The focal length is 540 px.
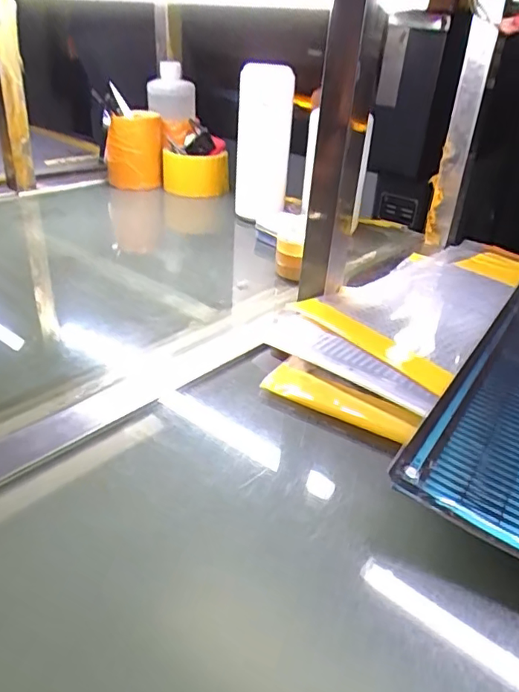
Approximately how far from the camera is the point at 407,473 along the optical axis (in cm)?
28.3

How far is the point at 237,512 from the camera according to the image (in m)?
0.65

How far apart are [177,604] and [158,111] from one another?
0.61 metres

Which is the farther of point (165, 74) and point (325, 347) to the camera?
point (165, 74)

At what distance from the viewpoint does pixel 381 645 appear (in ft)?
1.73

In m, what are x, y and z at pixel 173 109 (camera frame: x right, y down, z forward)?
(-0.117, -0.321, 0.740)

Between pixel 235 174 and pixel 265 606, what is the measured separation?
1.616ft

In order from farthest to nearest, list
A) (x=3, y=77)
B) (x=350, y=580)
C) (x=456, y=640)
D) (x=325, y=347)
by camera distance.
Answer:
(x=3, y=77), (x=350, y=580), (x=456, y=640), (x=325, y=347)

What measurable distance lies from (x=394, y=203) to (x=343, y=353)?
102.3 cm

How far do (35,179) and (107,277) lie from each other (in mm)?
288

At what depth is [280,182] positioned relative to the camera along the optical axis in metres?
0.64

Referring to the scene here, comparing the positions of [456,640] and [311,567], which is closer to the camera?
[456,640]

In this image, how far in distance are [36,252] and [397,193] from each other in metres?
0.86

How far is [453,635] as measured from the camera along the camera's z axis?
0.52 m

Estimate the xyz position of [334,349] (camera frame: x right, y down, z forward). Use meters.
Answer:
(0.057, 0.003, 0.409)

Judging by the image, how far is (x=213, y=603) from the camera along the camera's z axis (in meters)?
0.57

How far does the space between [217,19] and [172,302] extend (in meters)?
0.59

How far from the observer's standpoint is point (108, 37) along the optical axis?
921mm

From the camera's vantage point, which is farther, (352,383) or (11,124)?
(11,124)

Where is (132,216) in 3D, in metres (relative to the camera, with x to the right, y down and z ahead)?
(-0.181, -0.185, 0.779)

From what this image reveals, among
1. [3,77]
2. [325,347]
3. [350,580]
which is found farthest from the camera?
[3,77]

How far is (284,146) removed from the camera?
0.62 m

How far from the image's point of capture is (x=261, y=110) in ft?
1.98
